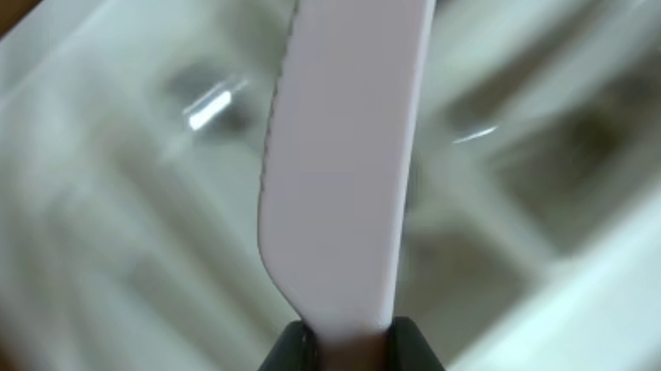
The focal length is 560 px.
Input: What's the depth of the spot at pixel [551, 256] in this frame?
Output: Around 9.5 inches.
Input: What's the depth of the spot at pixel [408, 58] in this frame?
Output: Around 3.0 inches.
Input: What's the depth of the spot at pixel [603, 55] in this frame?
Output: Around 9.4 inches.
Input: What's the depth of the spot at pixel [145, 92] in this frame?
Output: Around 10.5 inches.
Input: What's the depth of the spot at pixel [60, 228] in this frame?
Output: Around 10.8 inches.
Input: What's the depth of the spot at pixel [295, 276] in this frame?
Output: Around 3.5 inches.
